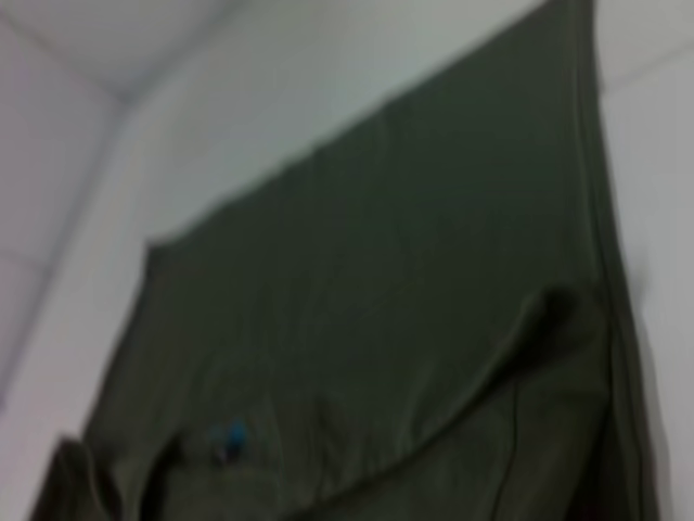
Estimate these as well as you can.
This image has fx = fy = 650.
Does the spot at pixel (335, 105) appear closer to the camera than the shirt at pixel (380, 305) in this picture? Return a boolean.
False
Of the spot at pixel (120, 56) and the label at pixel (230, 437), which one is farther from the camera?
spot at pixel (120, 56)
Okay, the spot at pixel (136, 416) versus the spot at pixel (484, 149): which one's closer to the camera?
spot at pixel (484, 149)
